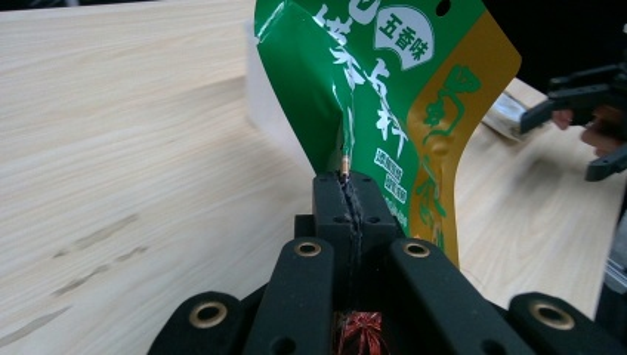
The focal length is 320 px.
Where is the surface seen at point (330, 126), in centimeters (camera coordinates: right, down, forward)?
(0.7, -2.1, 12.9)

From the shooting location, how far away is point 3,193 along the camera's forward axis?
214mm

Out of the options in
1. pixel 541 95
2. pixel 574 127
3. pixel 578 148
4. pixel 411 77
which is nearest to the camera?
pixel 411 77

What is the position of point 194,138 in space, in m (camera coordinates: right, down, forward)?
(-0.107, -0.035, 0.287)

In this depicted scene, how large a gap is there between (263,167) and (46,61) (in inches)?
9.41

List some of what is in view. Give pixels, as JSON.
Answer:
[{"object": "green snack bag", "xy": [370, 82]}]

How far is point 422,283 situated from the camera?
0.06 m

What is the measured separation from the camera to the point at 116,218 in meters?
0.22

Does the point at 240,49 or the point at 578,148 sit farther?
the point at 578,148

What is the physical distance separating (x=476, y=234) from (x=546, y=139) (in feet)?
0.85

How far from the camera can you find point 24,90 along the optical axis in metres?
0.28

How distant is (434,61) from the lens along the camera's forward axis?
0.16 metres

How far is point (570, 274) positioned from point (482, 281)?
0.333ft

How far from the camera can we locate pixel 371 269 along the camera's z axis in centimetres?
8.1

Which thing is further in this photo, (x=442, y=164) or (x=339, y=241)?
(x=442, y=164)

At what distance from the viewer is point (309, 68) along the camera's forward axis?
0.393 ft

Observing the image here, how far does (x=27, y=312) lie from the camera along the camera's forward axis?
6.87 inches

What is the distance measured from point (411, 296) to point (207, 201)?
213 mm
